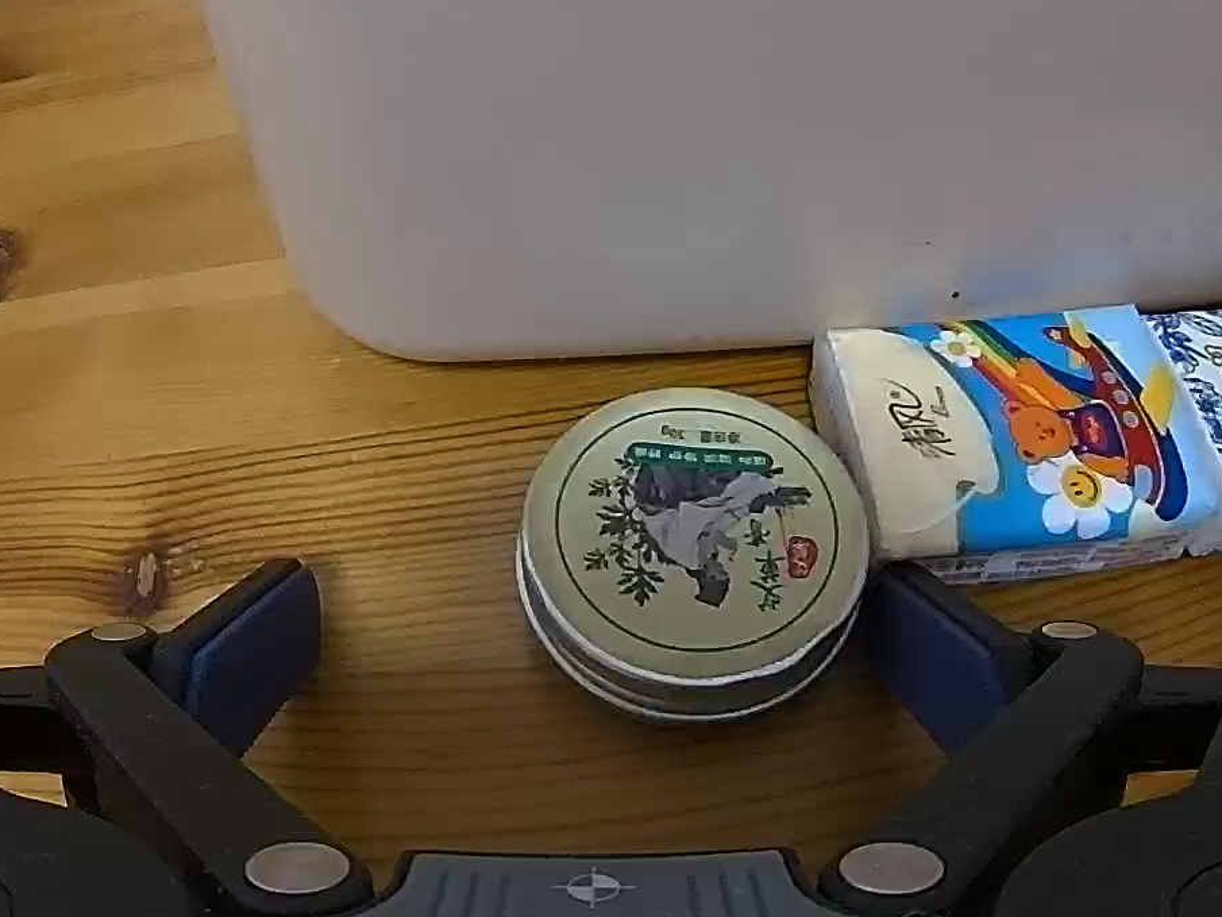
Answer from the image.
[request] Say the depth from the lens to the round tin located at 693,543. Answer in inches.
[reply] It's about 5.7 in away.
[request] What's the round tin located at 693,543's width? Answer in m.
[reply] Around 0.051 m across.
